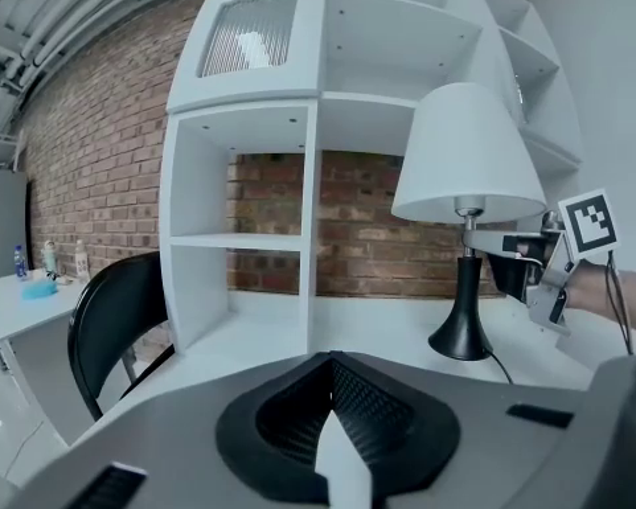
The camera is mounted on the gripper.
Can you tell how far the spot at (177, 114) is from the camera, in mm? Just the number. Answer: 293
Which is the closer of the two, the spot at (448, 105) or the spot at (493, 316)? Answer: spot at (448, 105)
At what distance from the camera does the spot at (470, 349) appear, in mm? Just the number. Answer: 220
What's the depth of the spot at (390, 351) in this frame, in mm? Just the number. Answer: 432
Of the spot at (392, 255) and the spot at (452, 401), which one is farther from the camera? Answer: spot at (392, 255)
